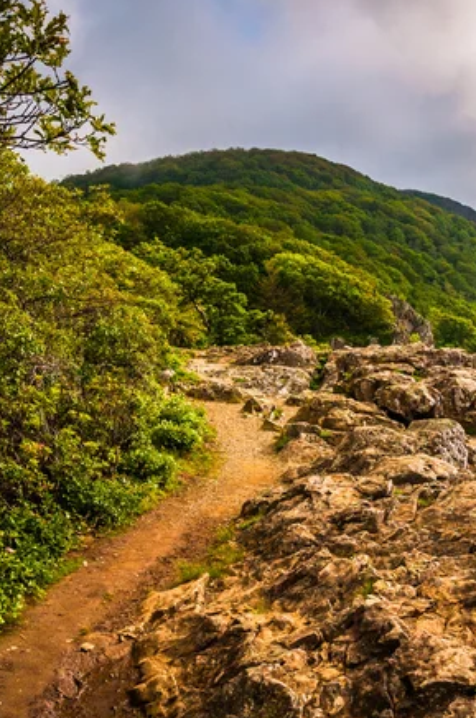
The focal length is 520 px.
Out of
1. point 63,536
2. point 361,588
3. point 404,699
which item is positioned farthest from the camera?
point 63,536

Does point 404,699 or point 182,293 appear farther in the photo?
point 182,293

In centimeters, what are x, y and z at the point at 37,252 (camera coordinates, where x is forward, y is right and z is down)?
(1862, -700, -373)

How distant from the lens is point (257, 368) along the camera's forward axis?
3929cm

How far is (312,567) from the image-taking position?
10.3 meters

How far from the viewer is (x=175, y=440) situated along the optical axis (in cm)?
2094

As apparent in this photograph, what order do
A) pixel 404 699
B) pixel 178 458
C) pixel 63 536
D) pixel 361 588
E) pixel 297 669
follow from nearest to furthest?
pixel 404 699 < pixel 297 669 < pixel 361 588 < pixel 63 536 < pixel 178 458

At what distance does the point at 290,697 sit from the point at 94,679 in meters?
3.97

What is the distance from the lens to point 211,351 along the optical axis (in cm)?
4810

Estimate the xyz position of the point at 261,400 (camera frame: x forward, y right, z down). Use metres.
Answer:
(31.70, 1.43, 2.52)

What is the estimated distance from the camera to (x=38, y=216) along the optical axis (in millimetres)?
19048

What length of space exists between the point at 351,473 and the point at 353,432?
340 centimetres

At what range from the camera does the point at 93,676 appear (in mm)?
9194

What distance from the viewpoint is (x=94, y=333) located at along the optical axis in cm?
1632

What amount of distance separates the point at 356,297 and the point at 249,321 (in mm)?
21979

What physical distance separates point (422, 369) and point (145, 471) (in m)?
27.8

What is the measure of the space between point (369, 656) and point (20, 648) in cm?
617

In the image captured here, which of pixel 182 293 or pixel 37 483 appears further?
pixel 182 293

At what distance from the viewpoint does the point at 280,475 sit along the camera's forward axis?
805 inches

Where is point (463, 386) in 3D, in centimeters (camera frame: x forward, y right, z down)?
(2959, 1309, 156)

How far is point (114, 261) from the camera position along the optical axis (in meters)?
27.2

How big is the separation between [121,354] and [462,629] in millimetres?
12112

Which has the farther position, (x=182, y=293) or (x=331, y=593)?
(x=182, y=293)
